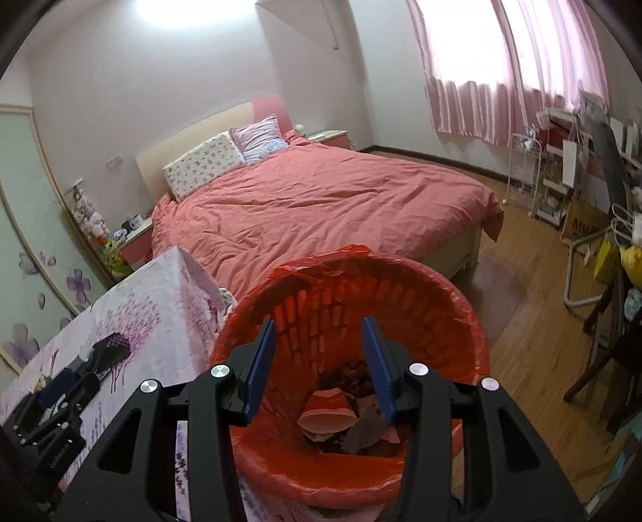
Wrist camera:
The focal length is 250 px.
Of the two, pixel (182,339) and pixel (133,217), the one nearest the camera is pixel (182,339).
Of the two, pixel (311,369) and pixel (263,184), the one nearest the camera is pixel (311,369).
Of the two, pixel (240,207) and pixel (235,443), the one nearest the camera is pixel (235,443).
